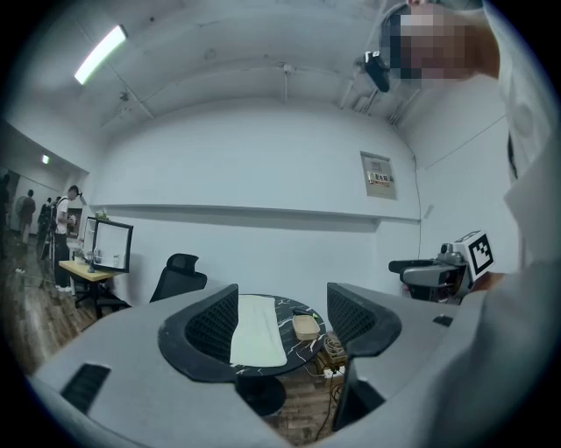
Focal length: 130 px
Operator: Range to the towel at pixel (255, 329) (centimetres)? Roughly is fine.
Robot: 55 cm
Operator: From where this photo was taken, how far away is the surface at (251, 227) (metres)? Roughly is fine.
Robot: 1.22 m
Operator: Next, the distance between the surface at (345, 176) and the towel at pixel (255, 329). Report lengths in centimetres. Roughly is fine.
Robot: 138 cm
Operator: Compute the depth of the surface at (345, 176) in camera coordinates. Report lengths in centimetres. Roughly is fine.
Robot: 117 cm
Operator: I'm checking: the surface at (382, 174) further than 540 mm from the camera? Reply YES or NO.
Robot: YES
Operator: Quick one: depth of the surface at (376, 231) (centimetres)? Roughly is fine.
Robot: 119 cm
